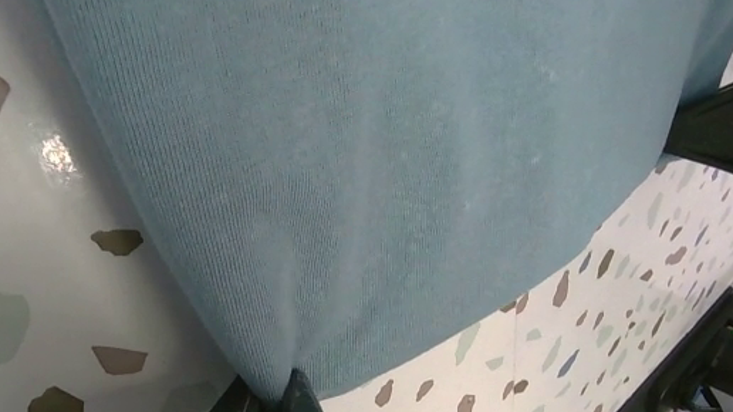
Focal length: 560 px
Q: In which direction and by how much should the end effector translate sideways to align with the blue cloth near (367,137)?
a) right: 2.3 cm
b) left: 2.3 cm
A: a
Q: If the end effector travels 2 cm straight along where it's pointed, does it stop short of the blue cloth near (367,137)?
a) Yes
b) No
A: a
